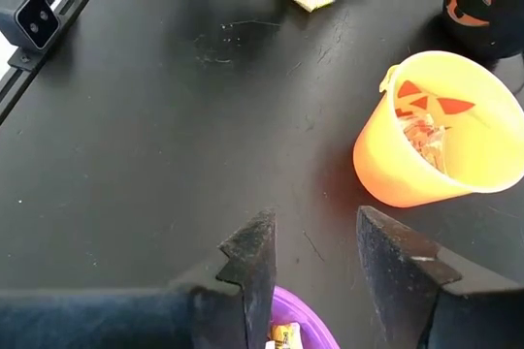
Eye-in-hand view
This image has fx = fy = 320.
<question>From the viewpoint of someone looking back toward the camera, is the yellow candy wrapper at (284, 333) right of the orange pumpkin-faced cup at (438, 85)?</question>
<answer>yes</answer>
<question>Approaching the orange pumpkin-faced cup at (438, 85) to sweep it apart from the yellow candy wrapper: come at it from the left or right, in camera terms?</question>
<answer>left</answer>
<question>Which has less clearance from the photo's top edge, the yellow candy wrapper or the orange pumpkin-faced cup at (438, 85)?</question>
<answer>the orange pumpkin-faced cup</answer>
